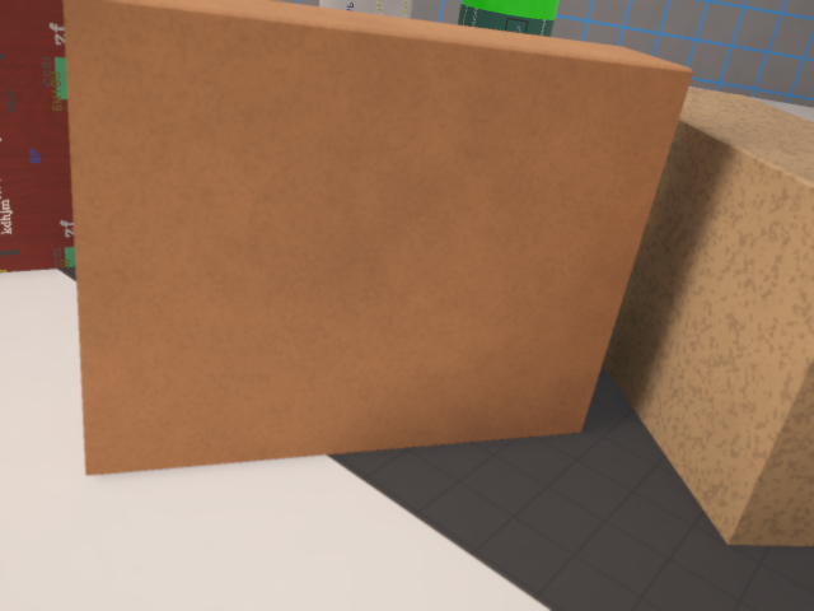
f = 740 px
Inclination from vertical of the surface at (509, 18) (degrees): 1 degree
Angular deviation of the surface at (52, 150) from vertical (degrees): 0 degrees
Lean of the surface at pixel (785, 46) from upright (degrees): 0 degrees
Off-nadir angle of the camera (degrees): 64 degrees
